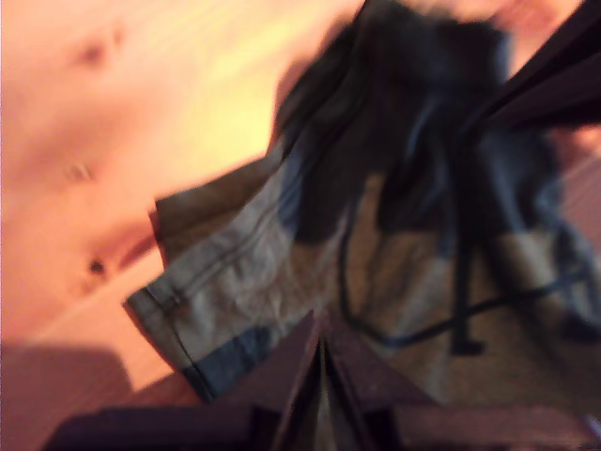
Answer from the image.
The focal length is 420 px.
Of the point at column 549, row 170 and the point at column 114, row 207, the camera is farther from the point at column 549, row 170.
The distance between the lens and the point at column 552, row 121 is 15 centimetres.
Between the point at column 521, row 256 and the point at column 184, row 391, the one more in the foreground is the point at column 184, row 391.
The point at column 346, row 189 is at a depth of 20 centimetres.
